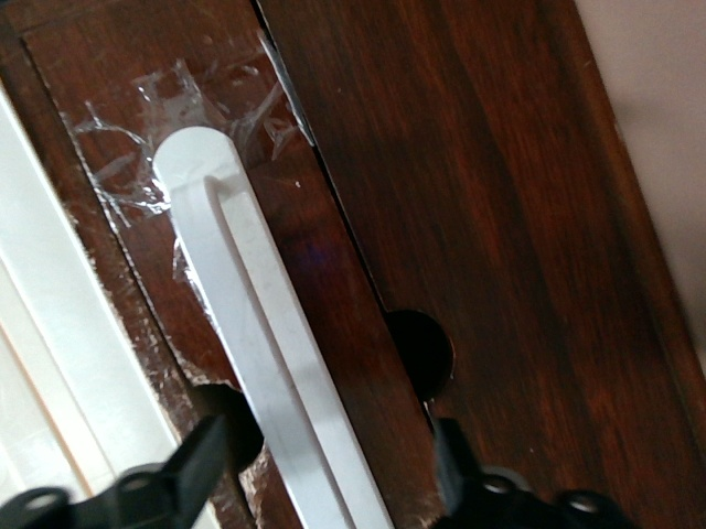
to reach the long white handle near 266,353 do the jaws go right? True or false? false
